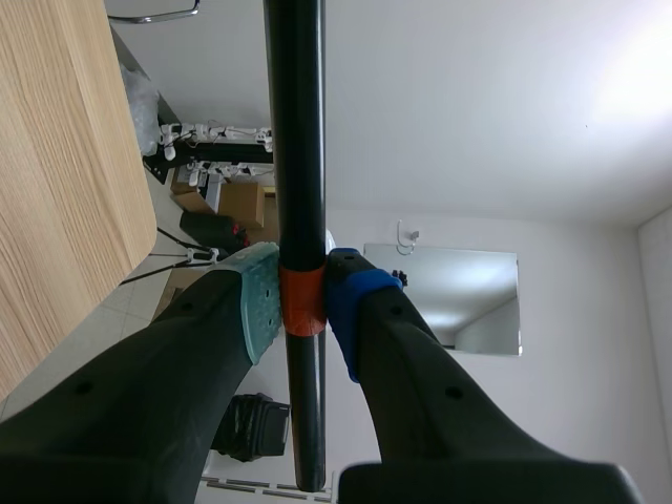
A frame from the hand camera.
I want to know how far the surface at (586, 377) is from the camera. Roughly 227 cm from the viewpoint.
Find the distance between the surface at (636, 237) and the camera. Estimated at 244 cm.
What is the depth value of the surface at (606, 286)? I'd say 239 cm.
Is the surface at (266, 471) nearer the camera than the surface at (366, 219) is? Yes.
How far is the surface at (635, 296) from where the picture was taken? It's roughly 236 cm from the lens.
